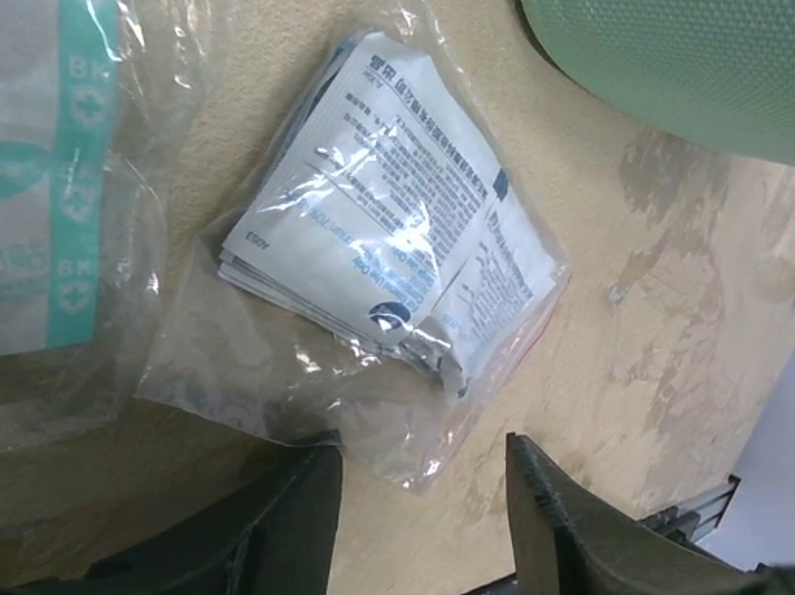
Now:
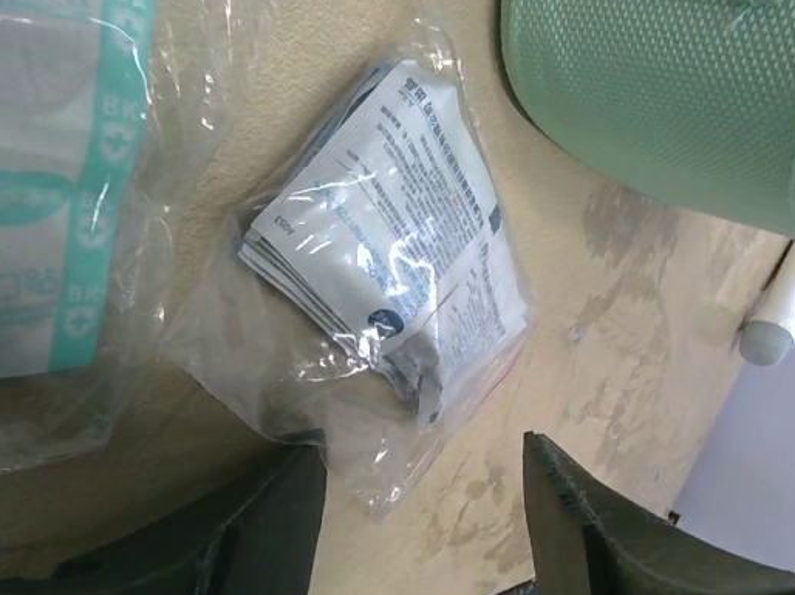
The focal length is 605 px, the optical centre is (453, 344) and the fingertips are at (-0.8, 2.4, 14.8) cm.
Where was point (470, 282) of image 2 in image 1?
[481, 255]
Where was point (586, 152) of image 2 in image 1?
[619, 96]
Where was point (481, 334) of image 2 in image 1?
[506, 301]
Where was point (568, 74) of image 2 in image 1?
[589, 8]
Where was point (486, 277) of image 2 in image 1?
[502, 244]
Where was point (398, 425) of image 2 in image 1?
[423, 406]
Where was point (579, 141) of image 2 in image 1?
[609, 85]
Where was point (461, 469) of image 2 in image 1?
[499, 436]
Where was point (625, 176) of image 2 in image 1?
[664, 122]
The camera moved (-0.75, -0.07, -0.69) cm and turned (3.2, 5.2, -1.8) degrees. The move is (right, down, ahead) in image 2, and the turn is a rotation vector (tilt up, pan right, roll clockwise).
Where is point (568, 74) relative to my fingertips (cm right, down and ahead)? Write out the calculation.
Match in image 1: (589, 8)
Lens distortion: small
With the camera's turn undone = (589, 8) rotated by (-3.2, -5.2, 1.8) degrees = (539, 59)
Disparity in x = 539 - 568 = -29 px
Pixels from centre = 539 - 453 = 86 px
Depth = (focal length × move right - pixels from centre × move ahead) / disparity = (605 × (-0.75) - 86 × (-0.69)) / (-29) = (-453.75 - (-59.34)) / (-29) = -394.41 / (-29) = 13.6 cm
Right of the camera = (x - centre x) × depth / focal length = (568 - 453) × 13.6 / 605 = 2.6 cm
Down from the camera = (y - centre y) × depth / focal length = (74 - 344) × 13.6 / 605 = -6.1 cm
Offset = (right, down, depth) - fingertips = (2.6, -6.1, 13.6) - (-0.8, 2.4, 14.8) = (3.4, -8.5, -1.2) cm
Between the fingers? no
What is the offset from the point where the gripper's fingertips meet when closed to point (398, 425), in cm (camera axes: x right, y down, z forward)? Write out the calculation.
Match in image 1: (423, 406)
Lens distortion: small
With the camera's turn undone = (423, 406) rotated by (-3.2, -5.2, 1.8) degrees = (365, 439)
Disparity in x = 365 - 398 = -33 px
Pixels from centre = 365 - 453 = -88 px
Depth = (focal length × move right - pixels from centre × move ahead) / disparity = (605 × (-0.75) - (-88) × (-0.69)) / (-33) = (-453.75 - 60.72) / (-33) = -514.47 / (-33) = 15.6 cm
Right of the camera = (x - centre x) × depth / focal length = (398 - 453) × 15.6 / 605 = -1.4 cm
Down from the camera = (y - centre y) × depth / focal length = (425 - 344) × 15.6 / 605 = 2.1 cm
Offset = (right, down, depth) - fingertips = (-1.4, 2.1, 15.6) - (-0.8, 2.4, 14.8) = (-0.6, -0.3, 0.8) cm
Between the fingers? maybe
